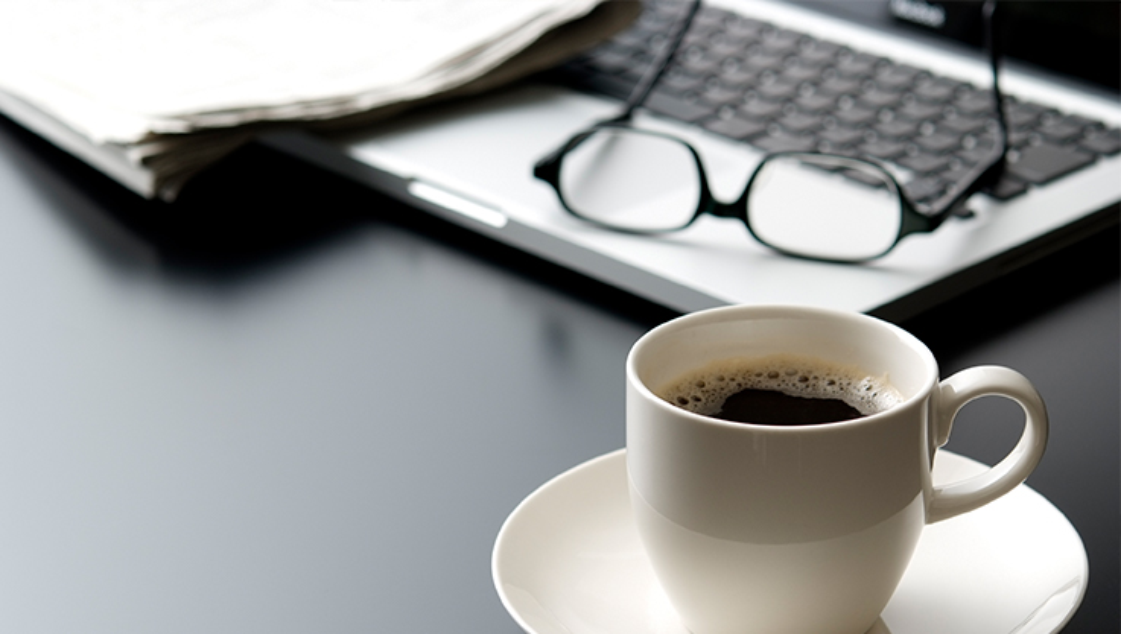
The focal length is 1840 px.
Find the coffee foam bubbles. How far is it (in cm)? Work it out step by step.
Position in the image: (784, 382)
Endpoints: (656, 391), (902, 397)
Span in the image = sqrt((902 - 656)**2 + (397 - 391)**2) = 246 px
True span ~ 6.3 cm
Depth = focal length * true span / span in the image = 1840 * 6.3 / 246 = 47.1 cm
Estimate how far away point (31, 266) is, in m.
0.672
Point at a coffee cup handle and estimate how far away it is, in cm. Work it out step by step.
Position in the image: (1010, 462)
Endpoints: (966, 511), (1007, 368)
Span in the image = sqrt((1007 - 966)**2 + (511 - 368)**2) = 149 px
True span ~ 3.7 cm
Depth = focal length * true span / span in the image = 1840 * 3.7 / 149 = 45.7 cm
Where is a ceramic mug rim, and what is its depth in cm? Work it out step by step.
Position in the image: (779, 313)
Endpoints: (627, 356), (937, 368)
Span in the image = sqrt((937 - 627)**2 + (368 - 356)**2) = 310 px
True span ~ 7.9 cm
Depth = focal length * true span / span in the image = 1840 * 7.9 / 310 = 46.9 cm
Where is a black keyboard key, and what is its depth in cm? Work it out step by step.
Position in the image: (1045, 163)
Endpoints: (1009, 166), (1092, 157)
Span in the image = sqrt((1092 - 1009)**2 + (166 - 157)**2) = 83 px
True span ~ 3.1 cm
Depth = focal length * true span / span in the image = 1840 * 3.1 / 83 = 68.7 cm
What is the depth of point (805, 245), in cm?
61.8
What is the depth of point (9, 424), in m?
0.569
